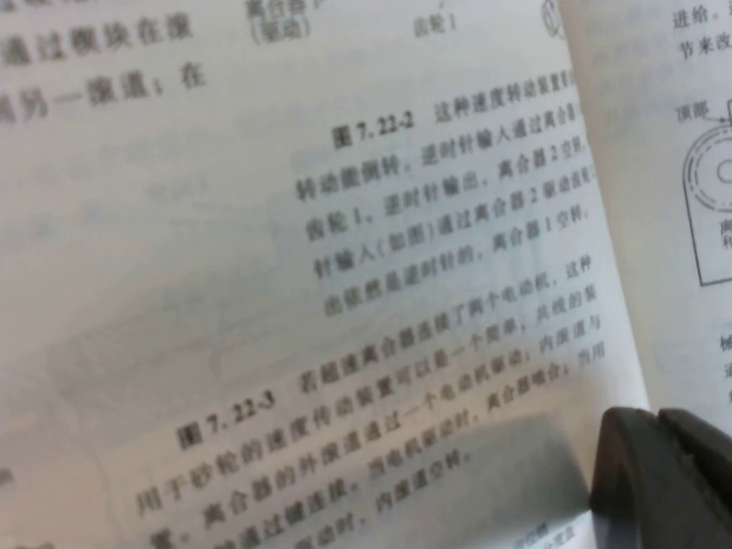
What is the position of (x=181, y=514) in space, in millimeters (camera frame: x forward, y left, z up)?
(92, 24, -31)

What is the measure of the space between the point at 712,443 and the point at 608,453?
0.049 ft

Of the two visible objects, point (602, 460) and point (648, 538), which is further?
point (602, 460)

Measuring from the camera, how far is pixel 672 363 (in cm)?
14.6

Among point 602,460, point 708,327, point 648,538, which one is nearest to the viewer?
point 648,538

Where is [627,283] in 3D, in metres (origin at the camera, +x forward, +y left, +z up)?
(0.144, -0.052, -0.002)

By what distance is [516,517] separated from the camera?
12.1cm

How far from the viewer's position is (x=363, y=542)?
0.343 feet

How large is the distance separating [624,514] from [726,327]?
6.6 cm

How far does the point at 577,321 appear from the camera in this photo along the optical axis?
135 mm

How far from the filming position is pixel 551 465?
0.129 metres

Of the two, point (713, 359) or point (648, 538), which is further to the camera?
point (713, 359)

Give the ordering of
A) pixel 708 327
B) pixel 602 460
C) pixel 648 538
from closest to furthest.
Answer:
1. pixel 648 538
2. pixel 602 460
3. pixel 708 327

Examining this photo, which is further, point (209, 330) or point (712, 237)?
point (712, 237)

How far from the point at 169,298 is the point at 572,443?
0.082 m

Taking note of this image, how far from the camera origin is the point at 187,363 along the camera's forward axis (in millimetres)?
92

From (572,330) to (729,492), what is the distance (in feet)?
0.169

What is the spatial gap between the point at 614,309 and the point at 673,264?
15 mm

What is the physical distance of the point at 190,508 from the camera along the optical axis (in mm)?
92

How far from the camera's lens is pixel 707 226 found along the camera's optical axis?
138 millimetres

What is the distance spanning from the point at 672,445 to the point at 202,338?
0.211 feet

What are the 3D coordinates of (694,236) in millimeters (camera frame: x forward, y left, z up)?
(138, -63, 7)

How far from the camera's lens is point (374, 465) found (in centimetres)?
10.8
